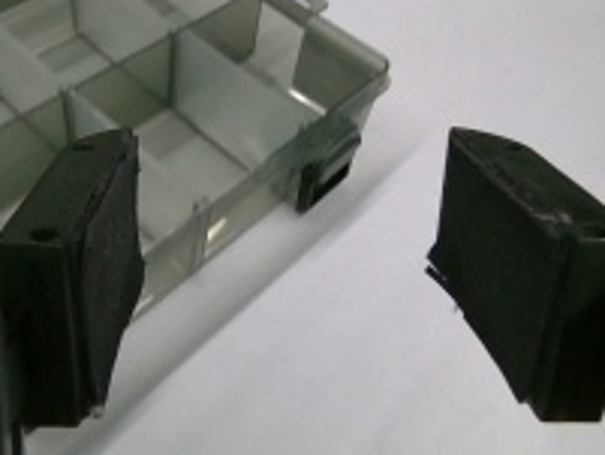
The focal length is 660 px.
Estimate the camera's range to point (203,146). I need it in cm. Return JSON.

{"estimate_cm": 25.4}

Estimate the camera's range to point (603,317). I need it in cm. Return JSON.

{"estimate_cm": 7.9}

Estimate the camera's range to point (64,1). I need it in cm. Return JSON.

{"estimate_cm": 26.2}

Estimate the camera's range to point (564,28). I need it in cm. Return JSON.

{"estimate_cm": 34.8}

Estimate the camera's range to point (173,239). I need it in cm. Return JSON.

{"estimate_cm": 18.4}

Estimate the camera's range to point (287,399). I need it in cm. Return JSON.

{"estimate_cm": 20.5}

